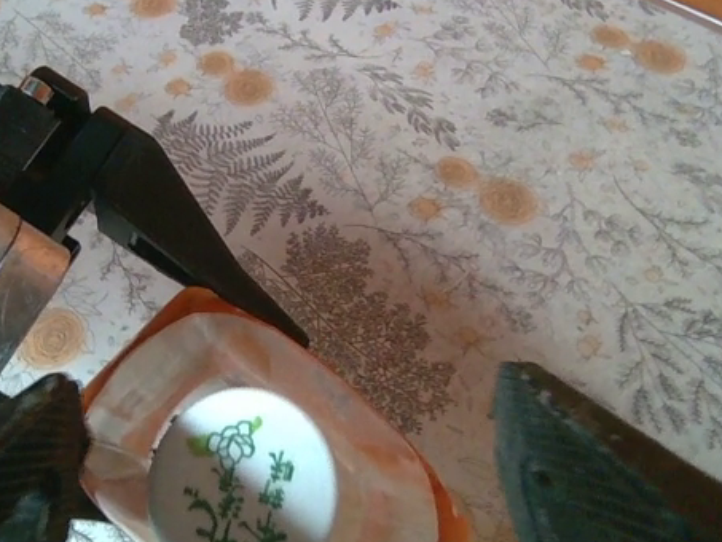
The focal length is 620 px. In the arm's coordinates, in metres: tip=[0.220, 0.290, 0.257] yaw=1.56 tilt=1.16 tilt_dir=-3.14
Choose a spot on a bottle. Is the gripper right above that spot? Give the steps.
Bottle: at (235, 455)
Going straight down, the gripper lands at: (291, 397)
Gap right in the image ≈ -0.008 m
Gap up in the image ≈ -0.009 m
Image right, in the arm's axes = (cos(yaw), sin(yaw)) = (cos(1.56), sin(1.56)) = (0.011, 1.000)
Image up, in the arm's axes = (-sin(yaw), cos(yaw)) = (-1.000, 0.011)
Move = gap right * image right + gap up * image up = -0.008 * (0.011, 1.000) + (-0.009) * (-1.000, 0.011) = (0.009, -0.008) m
New position = tip + move = (0.220, 0.290) + (0.009, -0.008) = (0.229, 0.282) m
Length of the move = sqrt(0.009^2 + (-0.008)^2) = 0.012 m
Lined up (within 0.02 m)? 0.012 < 0.02, so yes
